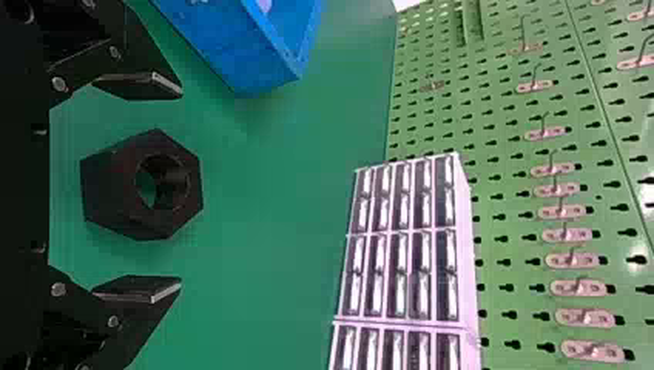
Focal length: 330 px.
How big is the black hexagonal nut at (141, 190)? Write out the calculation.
True span ≈ 9.3 cm
Edge pixels: (136, 134), (147, 240)
Span in pixels = √((147 - 136)² + (240 - 134)²) = 107 px
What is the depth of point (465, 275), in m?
0.569
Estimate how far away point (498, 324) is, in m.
0.603
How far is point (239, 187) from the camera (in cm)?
43.8
